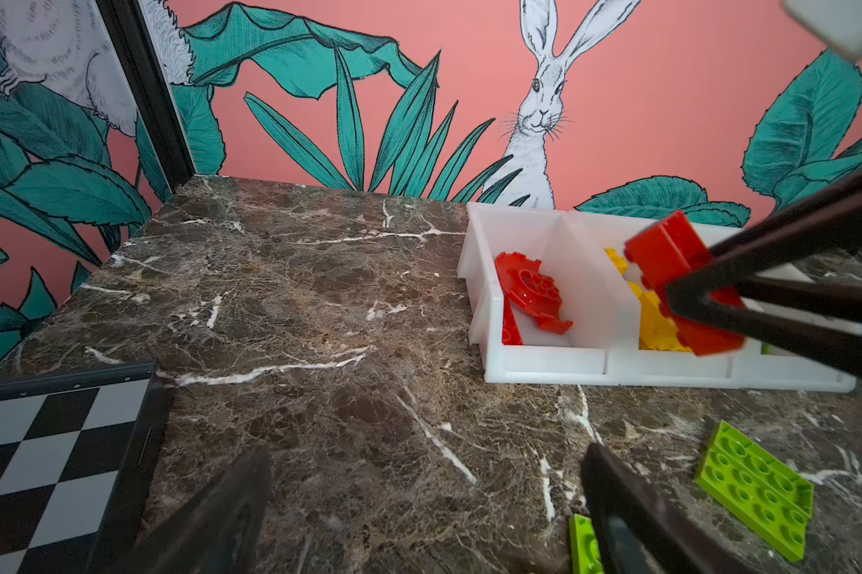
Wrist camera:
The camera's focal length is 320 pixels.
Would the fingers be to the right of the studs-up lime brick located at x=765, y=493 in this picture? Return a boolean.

False

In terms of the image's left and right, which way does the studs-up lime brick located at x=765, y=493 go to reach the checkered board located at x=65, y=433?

left

